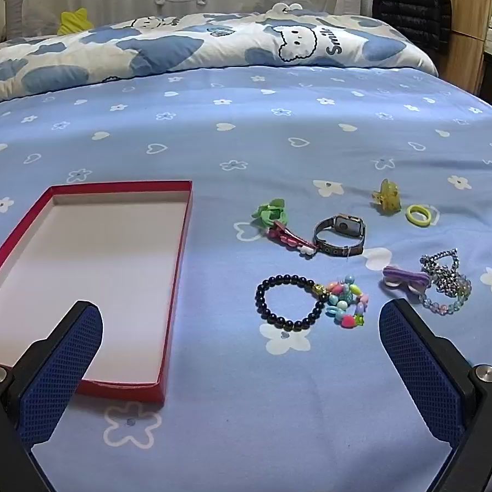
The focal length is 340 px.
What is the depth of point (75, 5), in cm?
136.9
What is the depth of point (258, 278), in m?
0.33
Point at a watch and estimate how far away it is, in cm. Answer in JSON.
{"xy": [347, 225], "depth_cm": 38.6}
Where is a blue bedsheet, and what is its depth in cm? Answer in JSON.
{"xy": [277, 436], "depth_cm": 19.3}
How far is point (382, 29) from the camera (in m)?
1.32
